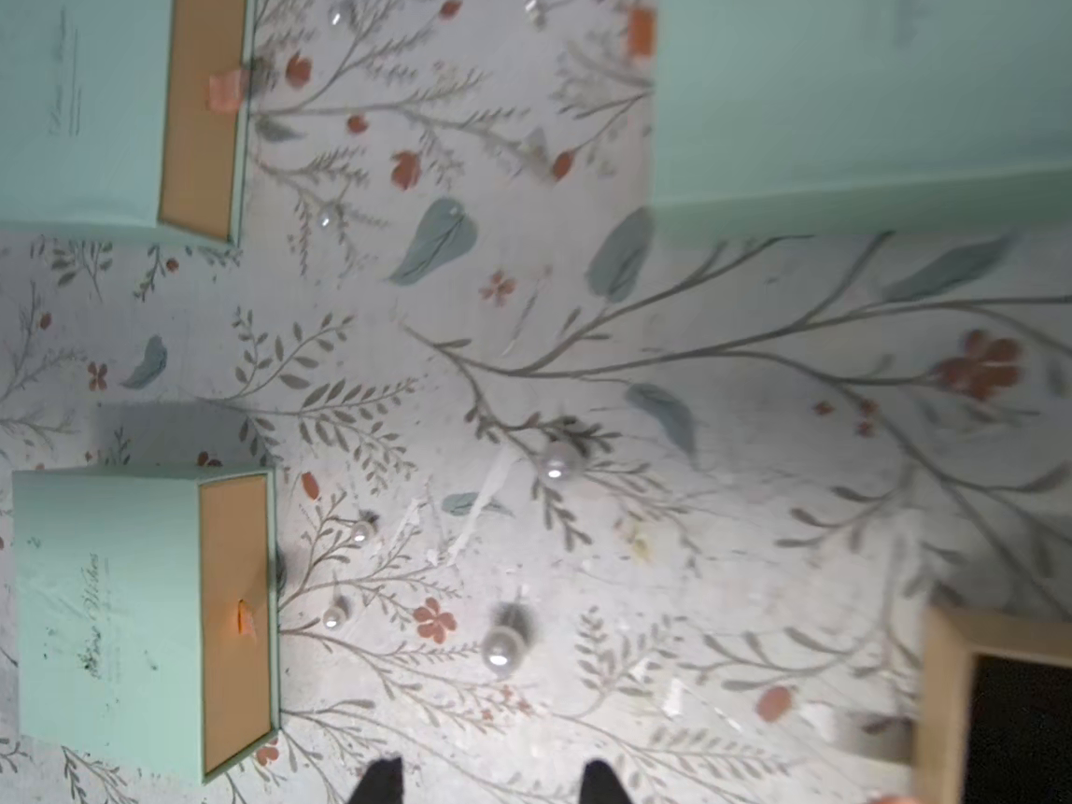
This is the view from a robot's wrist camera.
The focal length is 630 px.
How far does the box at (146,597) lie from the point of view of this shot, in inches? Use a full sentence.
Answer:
In this image, the depth of the box at (146,597) is roughly 8.1 in.
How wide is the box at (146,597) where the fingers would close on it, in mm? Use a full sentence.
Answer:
The real-world width of the box at (146,597) is close to 95 mm.
